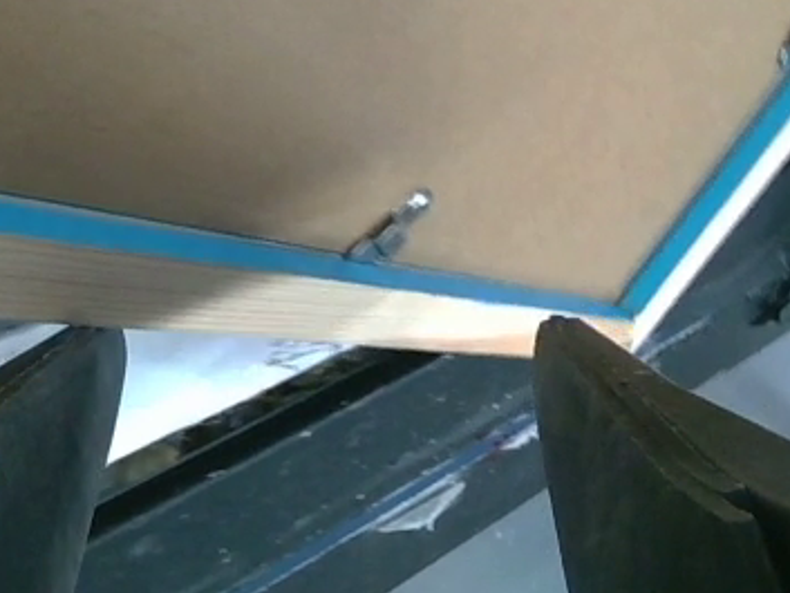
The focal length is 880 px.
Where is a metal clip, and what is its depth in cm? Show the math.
Location: (381, 245)
Endpoints: (361, 261), (432, 199)
Span in pixels = √((432 - 361)² + (261 - 199)²) = 94 px
Real span ≈ 2.0 cm
Distance from the camera = focal length · real span / span in pixels = 880 · 2.0 / 94 = 18.7 cm
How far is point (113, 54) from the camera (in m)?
0.12
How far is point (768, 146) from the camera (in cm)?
25.2
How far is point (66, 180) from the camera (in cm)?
13.1
